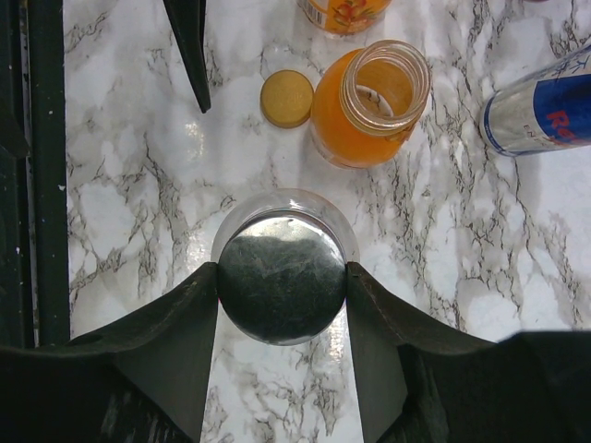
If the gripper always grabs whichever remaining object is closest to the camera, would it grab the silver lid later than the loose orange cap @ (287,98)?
no
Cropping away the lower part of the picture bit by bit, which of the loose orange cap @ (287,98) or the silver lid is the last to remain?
the loose orange cap
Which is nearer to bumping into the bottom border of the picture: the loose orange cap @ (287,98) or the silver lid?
the silver lid
